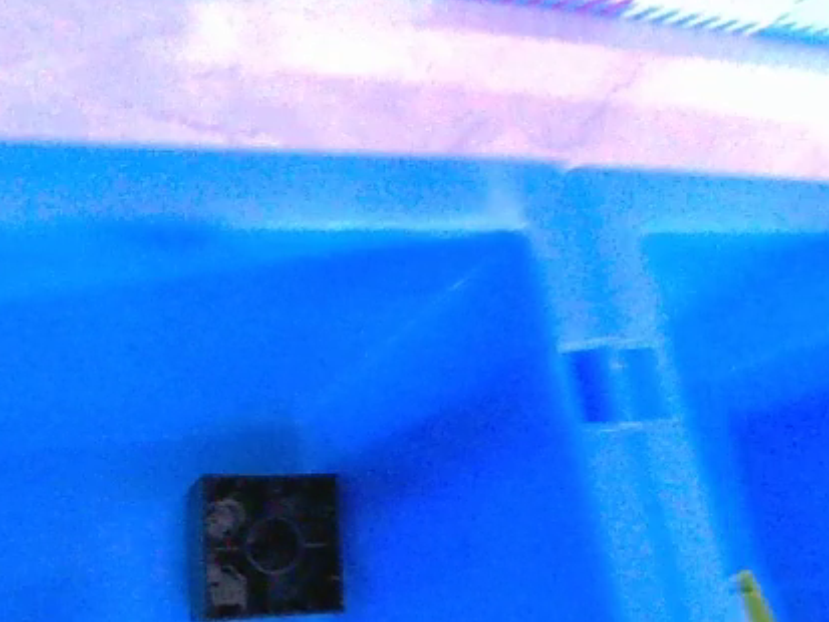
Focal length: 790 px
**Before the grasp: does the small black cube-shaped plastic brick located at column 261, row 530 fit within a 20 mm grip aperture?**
No

